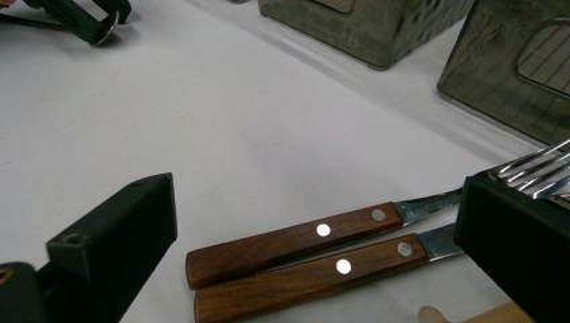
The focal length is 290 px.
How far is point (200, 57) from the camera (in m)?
0.242
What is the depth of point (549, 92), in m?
0.150
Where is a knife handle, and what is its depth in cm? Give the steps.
Position in the image: (235, 299)
Endpoints: (305, 263), (315, 299)
Size in the image = √((315 - 305)² + (299 - 263)²) = 37 px
Actual size ≈ 1.4 cm
Depth = focal length × actual size / size in the image = 290 × 1.4 / 37 = 11.0 cm
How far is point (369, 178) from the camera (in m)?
0.157
